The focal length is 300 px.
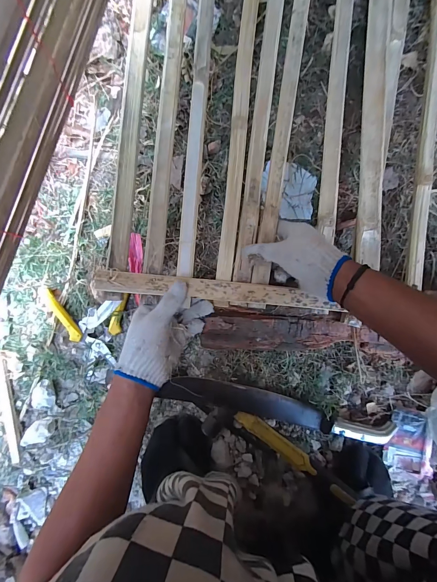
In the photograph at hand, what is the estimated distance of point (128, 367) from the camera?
1.179 ft

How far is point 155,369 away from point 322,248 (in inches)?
9.99

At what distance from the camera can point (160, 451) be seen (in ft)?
1.49

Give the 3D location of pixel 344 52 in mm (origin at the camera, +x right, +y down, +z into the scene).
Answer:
(192, -363, 451)

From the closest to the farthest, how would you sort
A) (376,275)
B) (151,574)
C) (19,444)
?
(151,574)
(376,275)
(19,444)

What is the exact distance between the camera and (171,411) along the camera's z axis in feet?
1.61

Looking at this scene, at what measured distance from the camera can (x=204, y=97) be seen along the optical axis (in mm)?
429

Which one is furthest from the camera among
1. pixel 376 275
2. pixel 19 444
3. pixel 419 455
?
pixel 419 455

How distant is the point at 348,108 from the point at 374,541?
0.60m

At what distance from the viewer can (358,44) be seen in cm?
47.3

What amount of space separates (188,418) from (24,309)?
312mm

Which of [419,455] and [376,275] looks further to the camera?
[419,455]

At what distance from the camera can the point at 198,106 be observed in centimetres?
42.5

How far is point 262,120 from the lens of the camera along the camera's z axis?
1.454 feet

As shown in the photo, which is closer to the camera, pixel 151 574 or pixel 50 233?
pixel 151 574

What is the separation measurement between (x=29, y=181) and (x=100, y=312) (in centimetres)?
20.7

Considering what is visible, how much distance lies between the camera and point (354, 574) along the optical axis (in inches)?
13.25

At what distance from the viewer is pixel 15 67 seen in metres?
0.26

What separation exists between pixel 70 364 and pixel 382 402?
20.63 inches

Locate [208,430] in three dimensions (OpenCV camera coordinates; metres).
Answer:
(-0.016, 0.214, 0.454)

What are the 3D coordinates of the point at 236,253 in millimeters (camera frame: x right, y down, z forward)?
(26, -55, 433)

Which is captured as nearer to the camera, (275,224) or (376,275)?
(376,275)

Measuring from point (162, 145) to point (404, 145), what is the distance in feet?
1.34
